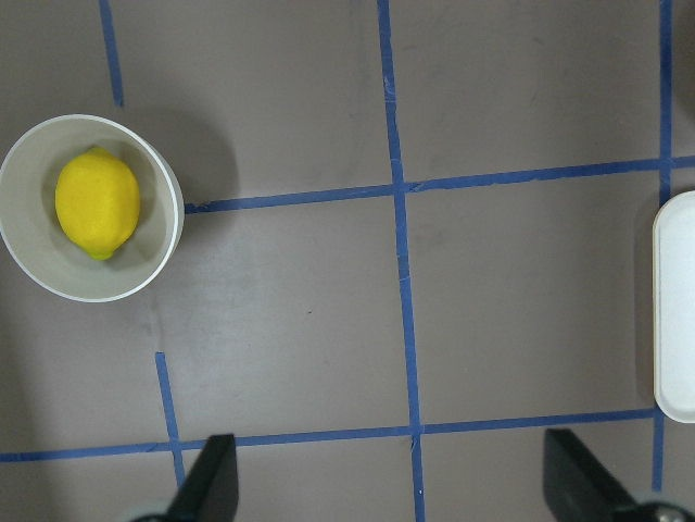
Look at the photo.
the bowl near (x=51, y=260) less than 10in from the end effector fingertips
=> No.
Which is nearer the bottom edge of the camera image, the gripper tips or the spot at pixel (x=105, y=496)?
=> The spot at pixel (x=105, y=496).
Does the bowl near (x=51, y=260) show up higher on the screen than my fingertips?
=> Yes.
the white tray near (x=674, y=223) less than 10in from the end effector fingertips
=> No.
